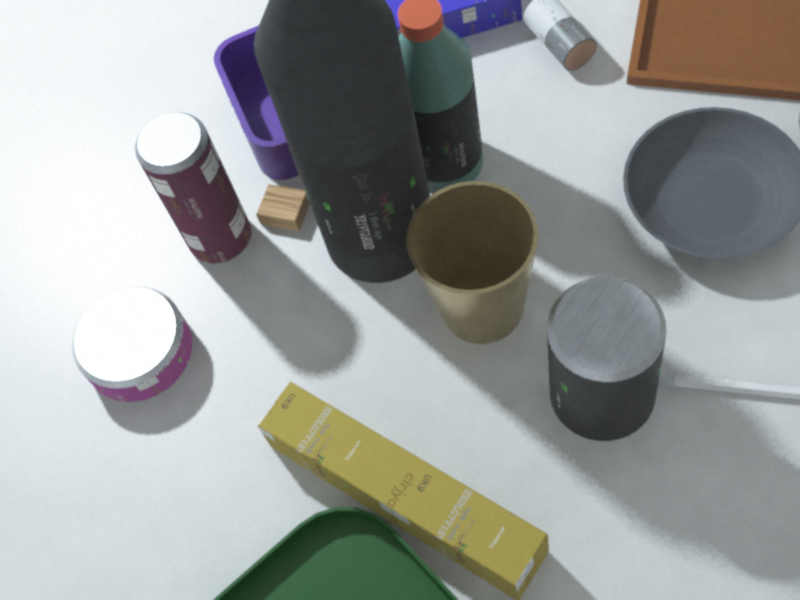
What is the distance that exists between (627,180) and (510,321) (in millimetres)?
146

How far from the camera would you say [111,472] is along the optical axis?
0.826 m

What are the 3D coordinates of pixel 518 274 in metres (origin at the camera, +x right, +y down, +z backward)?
(0.078, -0.017, -0.742)

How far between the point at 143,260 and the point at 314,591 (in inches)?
12.21

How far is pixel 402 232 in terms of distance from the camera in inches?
32.34

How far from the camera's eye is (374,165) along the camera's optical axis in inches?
29.17

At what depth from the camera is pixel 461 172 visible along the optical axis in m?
0.884

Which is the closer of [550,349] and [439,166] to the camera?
[550,349]

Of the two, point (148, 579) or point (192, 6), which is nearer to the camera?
point (148, 579)

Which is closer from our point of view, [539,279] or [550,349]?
[550,349]

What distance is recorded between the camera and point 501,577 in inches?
28.00

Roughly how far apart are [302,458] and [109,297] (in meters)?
0.203

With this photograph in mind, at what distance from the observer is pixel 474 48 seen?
0.969 meters

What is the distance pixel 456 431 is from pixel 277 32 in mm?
310

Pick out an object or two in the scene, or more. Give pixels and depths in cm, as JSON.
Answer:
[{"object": "battery", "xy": [560, 33], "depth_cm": 92.4}, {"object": "bowl", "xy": [714, 182], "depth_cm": 87.0}]

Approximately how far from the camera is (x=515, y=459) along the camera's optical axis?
79.0 cm

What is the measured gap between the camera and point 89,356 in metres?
0.834

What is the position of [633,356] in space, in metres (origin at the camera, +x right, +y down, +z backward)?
(0.143, 0.035, -0.696)
